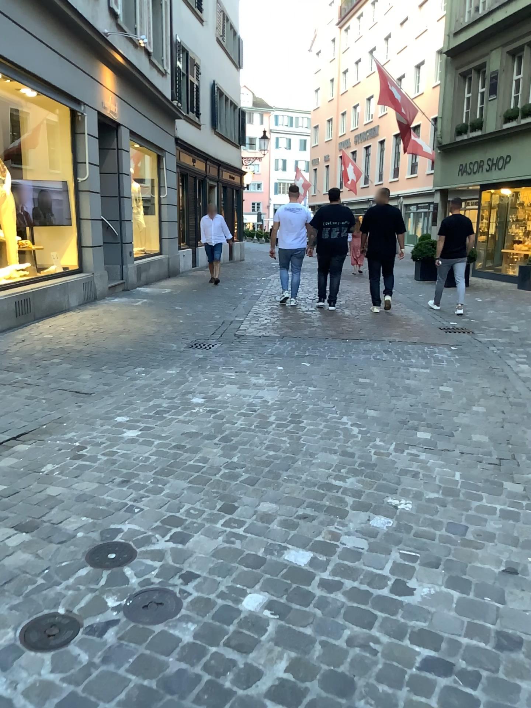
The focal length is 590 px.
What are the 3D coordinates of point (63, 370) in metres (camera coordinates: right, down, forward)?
(-1.66, 0.20, 4.86)

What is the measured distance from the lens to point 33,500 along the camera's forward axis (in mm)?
2592

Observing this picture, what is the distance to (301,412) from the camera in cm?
385

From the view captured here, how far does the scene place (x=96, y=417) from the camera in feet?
12.2

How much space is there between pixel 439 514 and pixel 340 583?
73 cm

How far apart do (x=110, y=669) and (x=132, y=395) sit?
8.74ft

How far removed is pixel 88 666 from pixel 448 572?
4.11 feet

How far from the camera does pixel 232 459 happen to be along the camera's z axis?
3.09 metres

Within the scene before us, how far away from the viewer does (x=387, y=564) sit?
2.16 m

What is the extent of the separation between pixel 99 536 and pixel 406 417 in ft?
7.25

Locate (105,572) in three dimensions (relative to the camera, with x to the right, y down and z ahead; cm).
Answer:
(-56, 79, 206)

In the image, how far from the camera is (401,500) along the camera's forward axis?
2.67m

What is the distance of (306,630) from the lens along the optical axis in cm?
179

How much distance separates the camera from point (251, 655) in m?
1.68

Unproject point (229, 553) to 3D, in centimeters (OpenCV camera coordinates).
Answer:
(-13, 77, 219)

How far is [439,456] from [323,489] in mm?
816

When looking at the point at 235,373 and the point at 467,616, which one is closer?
the point at 467,616

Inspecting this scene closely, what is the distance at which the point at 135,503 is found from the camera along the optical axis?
101 inches

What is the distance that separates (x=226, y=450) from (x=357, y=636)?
154 centimetres
